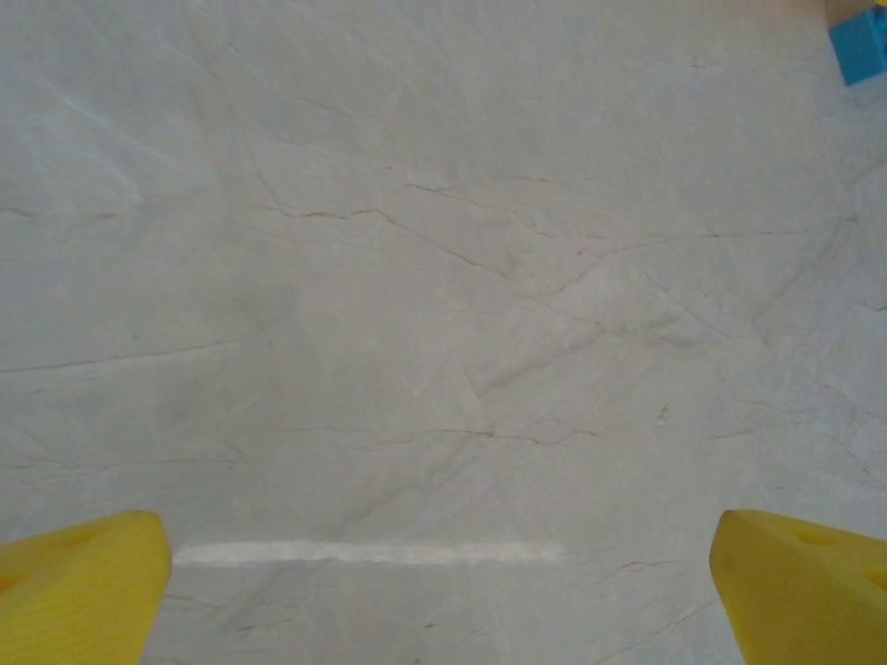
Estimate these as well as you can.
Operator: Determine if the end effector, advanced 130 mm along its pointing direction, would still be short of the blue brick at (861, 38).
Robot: yes
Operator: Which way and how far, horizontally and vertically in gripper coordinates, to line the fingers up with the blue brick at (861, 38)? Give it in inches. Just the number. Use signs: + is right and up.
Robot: [+8, +3]
